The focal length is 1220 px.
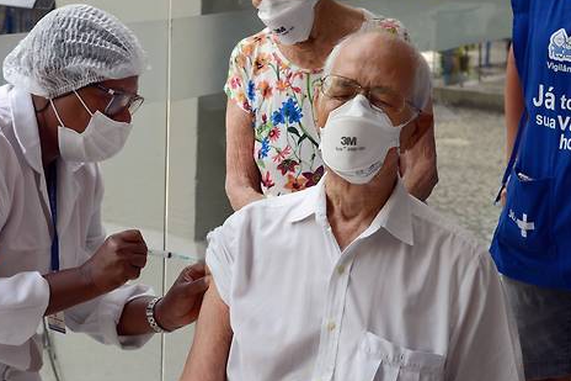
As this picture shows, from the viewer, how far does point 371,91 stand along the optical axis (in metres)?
2.08

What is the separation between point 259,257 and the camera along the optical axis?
2111mm

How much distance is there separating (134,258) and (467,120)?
5.10 metres

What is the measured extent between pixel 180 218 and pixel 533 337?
1.13m

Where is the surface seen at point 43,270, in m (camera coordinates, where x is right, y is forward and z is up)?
(-0.46, 2.32, -0.15)

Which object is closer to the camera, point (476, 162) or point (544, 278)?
point (544, 278)

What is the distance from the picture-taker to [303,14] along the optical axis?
114 inches

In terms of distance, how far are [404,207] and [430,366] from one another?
0.28 metres

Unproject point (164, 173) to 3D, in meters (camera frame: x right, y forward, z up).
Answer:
(-0.34, 3.47, 0.05)

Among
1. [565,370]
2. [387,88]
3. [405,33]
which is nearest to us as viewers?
[387,88]

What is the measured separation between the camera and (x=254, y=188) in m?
3.06

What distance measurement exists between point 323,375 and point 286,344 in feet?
0.27

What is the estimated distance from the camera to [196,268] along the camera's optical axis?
8.12 feet

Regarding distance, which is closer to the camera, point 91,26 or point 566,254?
point 91,26

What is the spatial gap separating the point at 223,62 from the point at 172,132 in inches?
11.2

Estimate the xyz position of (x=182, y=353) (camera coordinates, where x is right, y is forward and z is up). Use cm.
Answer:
(-29, 349, -47)

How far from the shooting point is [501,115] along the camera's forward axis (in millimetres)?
7484

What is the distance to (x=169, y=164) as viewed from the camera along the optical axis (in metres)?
3.48

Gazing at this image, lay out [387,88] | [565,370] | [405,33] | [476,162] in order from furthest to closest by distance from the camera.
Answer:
1. [476,162]
2. [565,370]
3. [405,33]
4. [387,88]

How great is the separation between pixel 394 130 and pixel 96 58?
582 mm

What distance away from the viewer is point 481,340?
6.81ft

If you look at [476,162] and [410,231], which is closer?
[410,231]

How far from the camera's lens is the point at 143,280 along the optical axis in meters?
3.33
